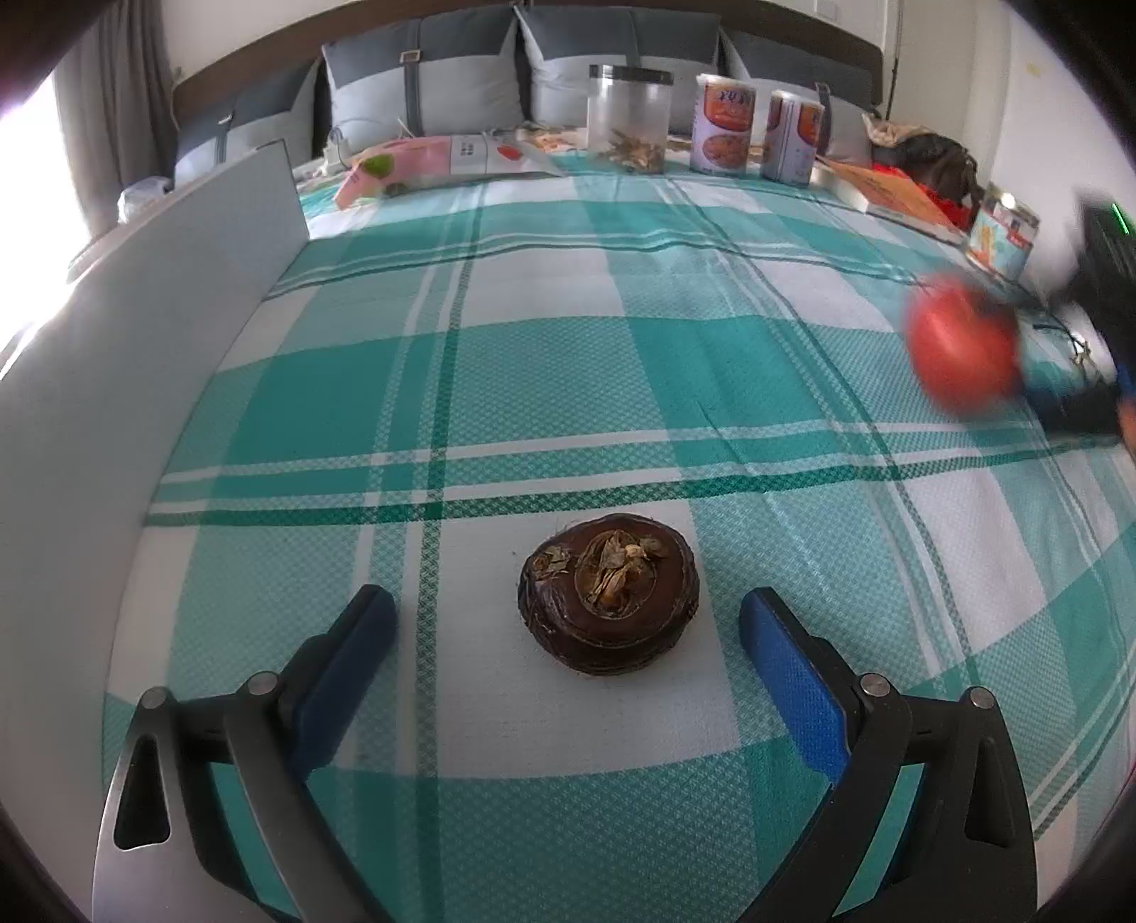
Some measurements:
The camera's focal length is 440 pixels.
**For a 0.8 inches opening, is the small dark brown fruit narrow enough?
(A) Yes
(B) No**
B

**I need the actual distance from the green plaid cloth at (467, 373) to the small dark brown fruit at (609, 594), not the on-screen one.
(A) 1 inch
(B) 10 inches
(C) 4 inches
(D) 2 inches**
C

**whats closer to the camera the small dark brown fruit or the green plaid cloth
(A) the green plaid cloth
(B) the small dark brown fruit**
B

